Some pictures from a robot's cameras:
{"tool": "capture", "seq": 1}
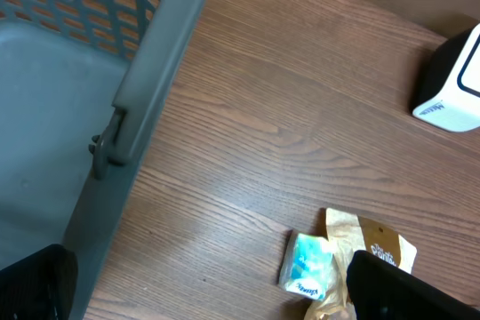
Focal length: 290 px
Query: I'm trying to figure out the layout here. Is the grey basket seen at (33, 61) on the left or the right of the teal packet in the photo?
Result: Left
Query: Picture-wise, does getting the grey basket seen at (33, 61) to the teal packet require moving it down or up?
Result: Down
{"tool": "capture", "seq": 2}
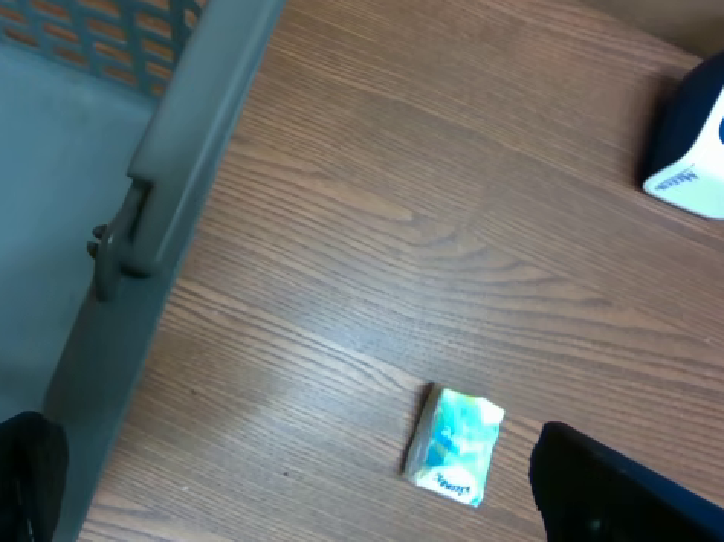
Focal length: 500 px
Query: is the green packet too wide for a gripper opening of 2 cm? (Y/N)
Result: Y
